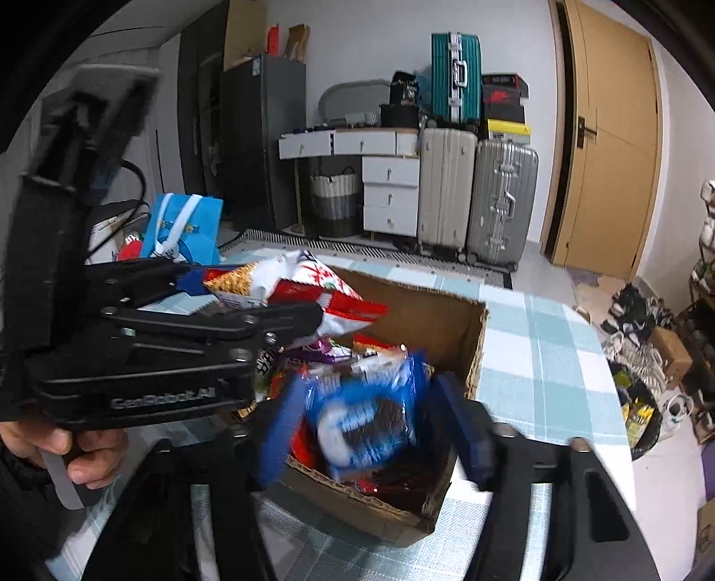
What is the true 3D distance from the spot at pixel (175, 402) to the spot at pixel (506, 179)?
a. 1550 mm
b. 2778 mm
a
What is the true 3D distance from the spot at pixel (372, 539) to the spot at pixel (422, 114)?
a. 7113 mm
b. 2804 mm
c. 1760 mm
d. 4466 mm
c
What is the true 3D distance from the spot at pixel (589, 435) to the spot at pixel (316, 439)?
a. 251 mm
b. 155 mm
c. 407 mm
a
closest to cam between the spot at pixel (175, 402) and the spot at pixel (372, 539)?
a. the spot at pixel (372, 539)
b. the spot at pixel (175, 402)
b
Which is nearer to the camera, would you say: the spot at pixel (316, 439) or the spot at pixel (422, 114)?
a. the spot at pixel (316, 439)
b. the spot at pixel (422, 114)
a
